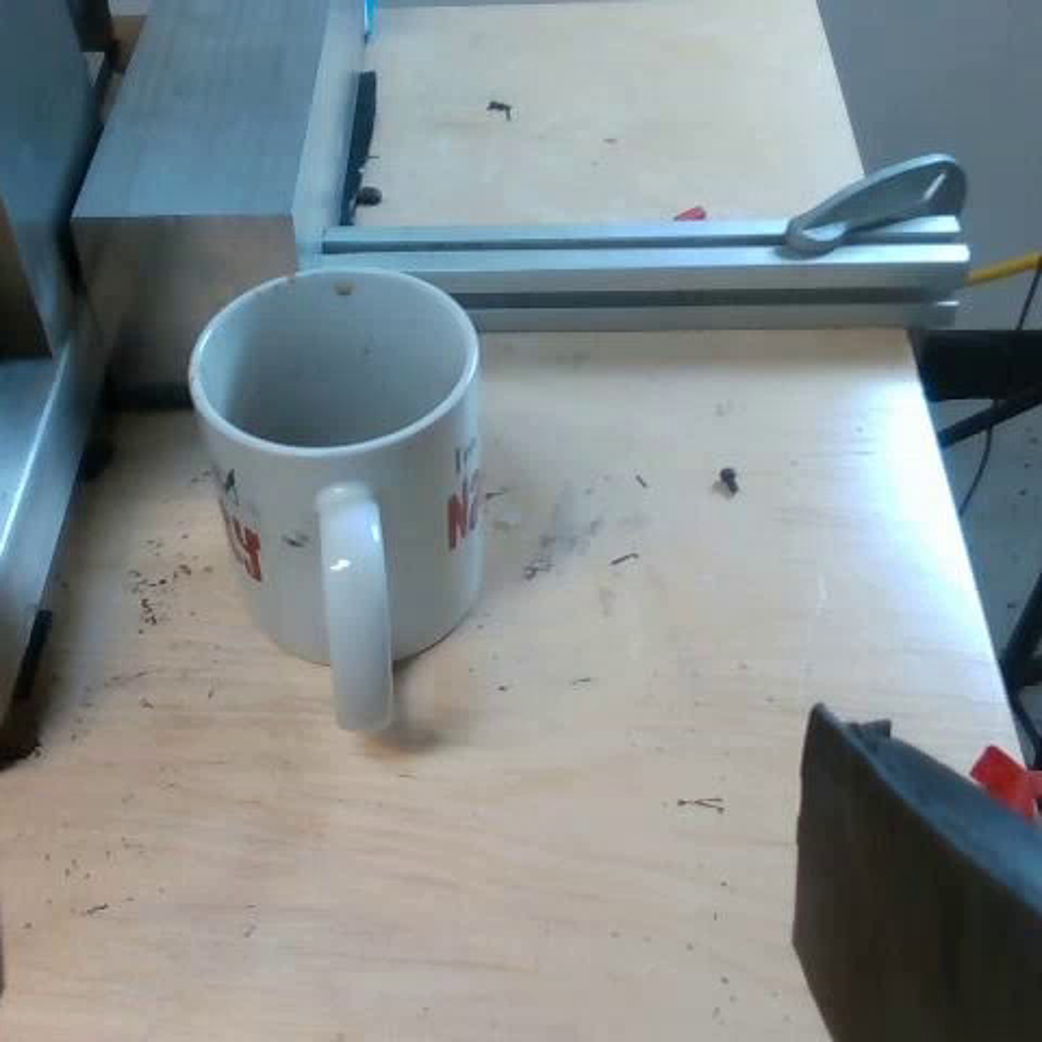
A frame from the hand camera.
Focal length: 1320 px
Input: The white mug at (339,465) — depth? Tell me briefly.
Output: Around 35.4 centimeters.
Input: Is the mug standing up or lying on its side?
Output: Standing upright.
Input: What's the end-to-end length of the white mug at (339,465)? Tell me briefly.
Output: Approximately 13.9 centimeters.
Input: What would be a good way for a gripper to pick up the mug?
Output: Grip it gently by the handle, which faces the camera, and keep it level as you lift.
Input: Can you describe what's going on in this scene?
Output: A white mug with red and dark lettering sits on a light wooden work surface scattered with small dark bits of debris. Behind it are metal blocks and a grooved silver metal bar with a grey lever-like piece on top. A dark gripper finger pokes in at the lower right.
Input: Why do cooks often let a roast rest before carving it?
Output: Resting lets the juices settle back through the meat, so less runs out when it is cut.
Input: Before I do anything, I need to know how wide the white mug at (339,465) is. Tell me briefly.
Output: Maybe 7.8 centimeters.
